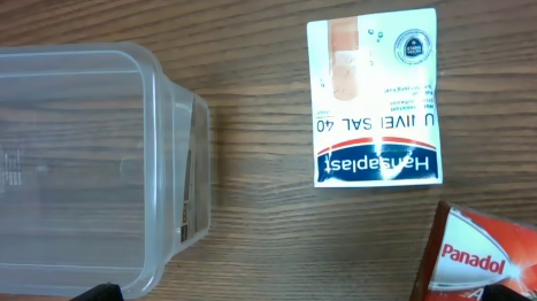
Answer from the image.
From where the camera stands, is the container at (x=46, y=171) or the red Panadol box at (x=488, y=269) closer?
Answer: The red Panadol box is closest.
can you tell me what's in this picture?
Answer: a clear plastic container, a white hansaplast packet that's upside down and a red panadol box are on a brown wood-grain surface, with dark gripper tips just showing at the bottom edge.
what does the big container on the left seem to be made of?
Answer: it seems to be made of clear plastic.
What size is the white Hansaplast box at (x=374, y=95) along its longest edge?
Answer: Probably 0.106 m.
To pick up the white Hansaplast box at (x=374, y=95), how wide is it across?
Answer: 0.074 m, roughly.
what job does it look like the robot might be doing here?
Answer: it looks like it may be sorting or packing pharmacy items into a clear container.
